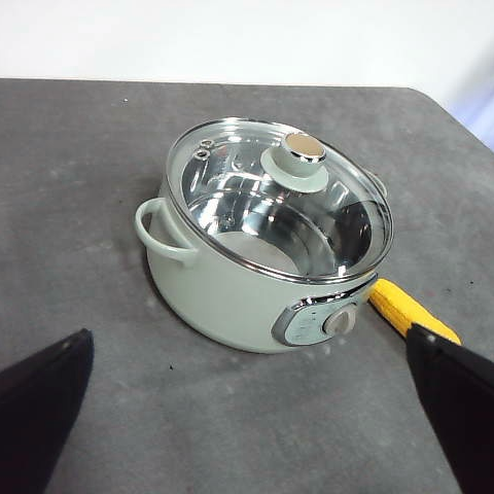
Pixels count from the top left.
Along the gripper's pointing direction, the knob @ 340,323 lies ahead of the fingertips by 27.2 cm.
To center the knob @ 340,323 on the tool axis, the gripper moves 8.5 cm right and 14.9 cm down.
